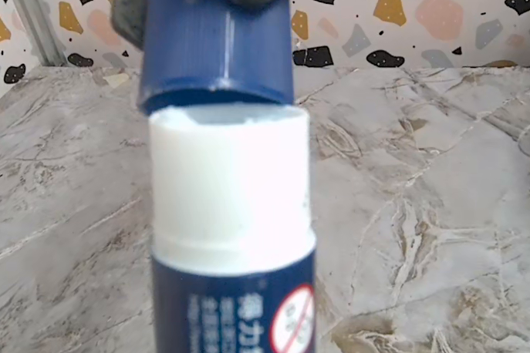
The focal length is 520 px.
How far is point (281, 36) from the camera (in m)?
0.085
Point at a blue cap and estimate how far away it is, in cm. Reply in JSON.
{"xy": [214, 48], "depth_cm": 7.8}
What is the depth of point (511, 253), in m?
0.401
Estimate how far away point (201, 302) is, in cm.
6.9
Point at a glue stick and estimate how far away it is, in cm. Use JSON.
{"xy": [232, 312], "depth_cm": 6.9}
